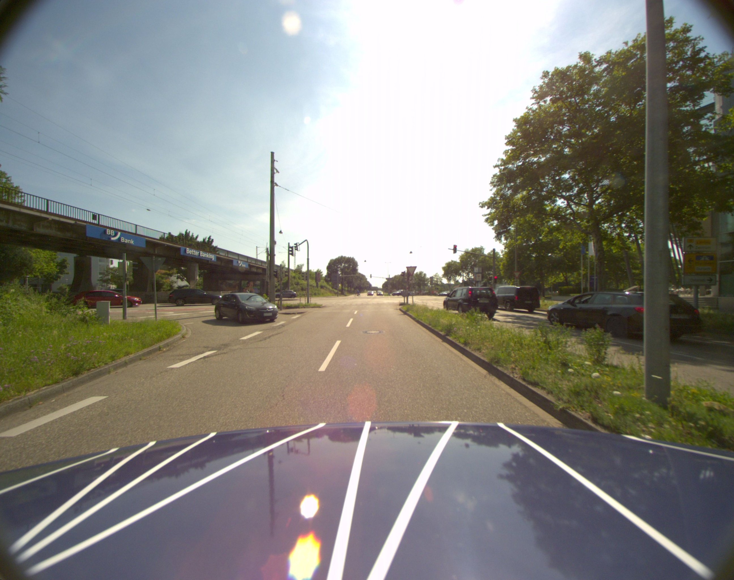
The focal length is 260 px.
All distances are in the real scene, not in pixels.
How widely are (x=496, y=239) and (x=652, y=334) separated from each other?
66.0 feet

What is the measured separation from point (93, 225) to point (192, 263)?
11327mm

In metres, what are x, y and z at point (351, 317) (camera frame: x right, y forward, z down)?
(-0.97, 15.10, 1.45)

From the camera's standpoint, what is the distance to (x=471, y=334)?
720 centimetres

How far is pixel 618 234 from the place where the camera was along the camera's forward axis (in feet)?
62.3

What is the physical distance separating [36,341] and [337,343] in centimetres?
812

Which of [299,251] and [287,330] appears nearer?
[287,330]

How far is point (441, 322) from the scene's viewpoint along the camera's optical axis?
1051 cm

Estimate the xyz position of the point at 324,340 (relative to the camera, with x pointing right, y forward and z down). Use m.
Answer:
(-1.46, 8.59, 1.60)

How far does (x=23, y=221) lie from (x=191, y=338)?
1819 cm

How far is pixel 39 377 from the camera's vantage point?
427cm

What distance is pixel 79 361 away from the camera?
4959 millimetres

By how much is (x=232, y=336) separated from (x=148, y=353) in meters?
3.01

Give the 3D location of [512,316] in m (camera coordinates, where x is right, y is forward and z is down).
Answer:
(8.55, 15.32, 1.42)

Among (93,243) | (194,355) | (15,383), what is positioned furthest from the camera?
(93,243)

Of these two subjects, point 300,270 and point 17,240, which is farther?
point 300,270

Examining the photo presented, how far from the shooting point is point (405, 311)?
16.4 metres

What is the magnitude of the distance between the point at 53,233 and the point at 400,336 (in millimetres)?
25778

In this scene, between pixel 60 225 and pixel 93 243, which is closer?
pixel 60 225

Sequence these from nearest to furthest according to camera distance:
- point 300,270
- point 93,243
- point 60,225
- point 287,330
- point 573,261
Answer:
1. point 287,330
2. point 60,225
3. point 93,243
4. point 573,261
5. point 300,270

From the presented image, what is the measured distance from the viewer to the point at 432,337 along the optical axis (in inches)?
335

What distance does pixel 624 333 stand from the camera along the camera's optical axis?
7898 mm

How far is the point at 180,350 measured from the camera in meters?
7.64
